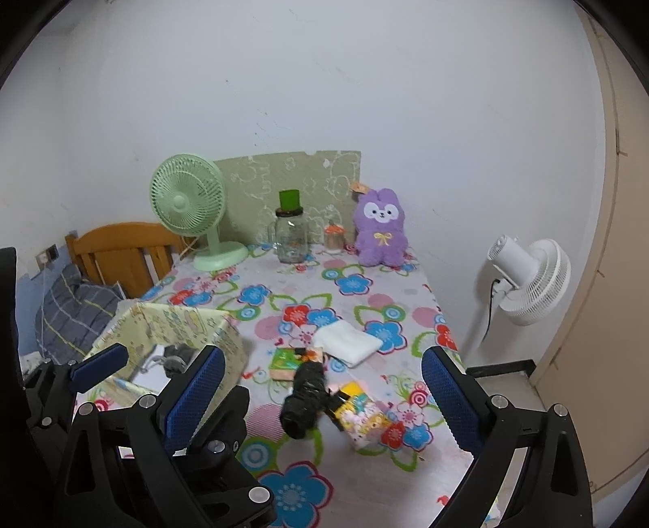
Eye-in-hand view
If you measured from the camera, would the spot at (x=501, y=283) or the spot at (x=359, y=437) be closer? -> spot at (x=359, y=437)
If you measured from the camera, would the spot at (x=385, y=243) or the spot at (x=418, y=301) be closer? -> spot at (x=418, y=301)
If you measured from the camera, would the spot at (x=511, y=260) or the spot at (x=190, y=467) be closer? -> spot at (x=190, y=467)
